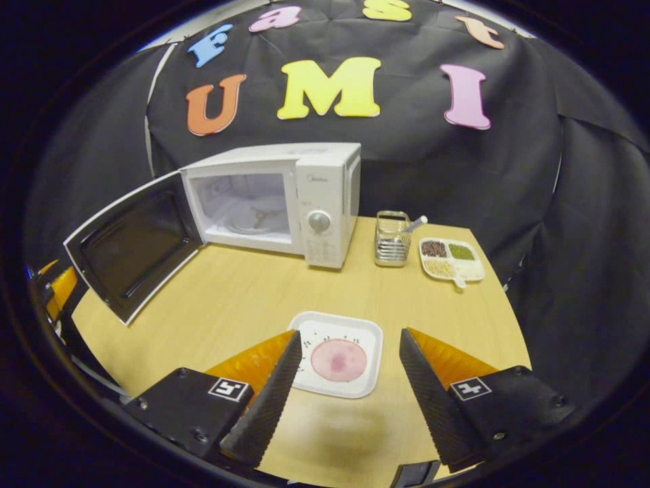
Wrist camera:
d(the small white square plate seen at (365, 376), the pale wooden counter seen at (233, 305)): 11.1 inches
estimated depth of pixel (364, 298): 15.5 inches
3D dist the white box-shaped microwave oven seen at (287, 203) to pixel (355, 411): 16.8 inches
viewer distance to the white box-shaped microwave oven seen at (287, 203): 17.0 inches
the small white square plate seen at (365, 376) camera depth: 9.8 inches
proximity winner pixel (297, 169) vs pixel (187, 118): Pixel (297, 169)
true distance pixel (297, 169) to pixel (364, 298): 11.5 inches
